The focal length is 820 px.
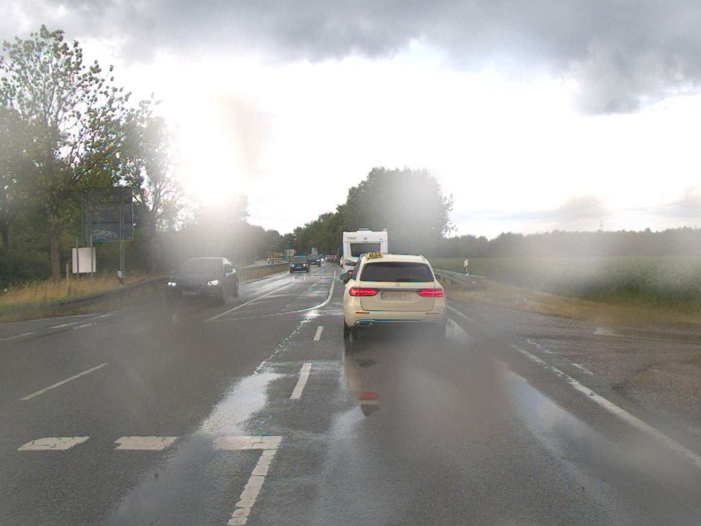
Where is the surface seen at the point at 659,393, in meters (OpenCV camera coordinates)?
(3.48, 1.41, 9.12)

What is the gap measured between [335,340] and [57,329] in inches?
295

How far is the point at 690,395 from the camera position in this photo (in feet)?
29.6

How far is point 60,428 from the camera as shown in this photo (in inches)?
287

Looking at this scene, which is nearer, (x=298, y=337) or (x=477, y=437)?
(x=477, y=437)

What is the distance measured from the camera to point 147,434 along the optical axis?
6995 millimetres

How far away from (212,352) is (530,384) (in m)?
5.25

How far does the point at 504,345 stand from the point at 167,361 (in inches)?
215

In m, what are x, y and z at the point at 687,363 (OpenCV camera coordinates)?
(5.03, 1.44, 12.07)

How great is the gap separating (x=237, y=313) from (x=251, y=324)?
315 cm

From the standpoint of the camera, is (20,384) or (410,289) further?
(410,289)

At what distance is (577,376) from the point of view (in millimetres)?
9947

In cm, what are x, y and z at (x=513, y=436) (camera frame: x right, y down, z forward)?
(140, 142, 699)

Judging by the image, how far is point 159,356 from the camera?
12.3m

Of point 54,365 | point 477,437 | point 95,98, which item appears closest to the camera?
point 477,437

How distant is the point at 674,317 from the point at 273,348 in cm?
1348

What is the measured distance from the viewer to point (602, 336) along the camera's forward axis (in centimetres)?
1573

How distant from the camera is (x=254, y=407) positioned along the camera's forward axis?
8.21 meters

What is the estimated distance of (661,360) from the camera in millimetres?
12319

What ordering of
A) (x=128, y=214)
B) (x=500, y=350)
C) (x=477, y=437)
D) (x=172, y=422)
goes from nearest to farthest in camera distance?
1. (x=477, y=437)
2. (x=172, y=422)
3. (x=500, y=350)
4. (x=128, y=214)

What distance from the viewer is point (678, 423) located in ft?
24.3

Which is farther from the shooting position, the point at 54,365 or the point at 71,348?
the point at 71,348

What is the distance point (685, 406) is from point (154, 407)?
17.6 ft
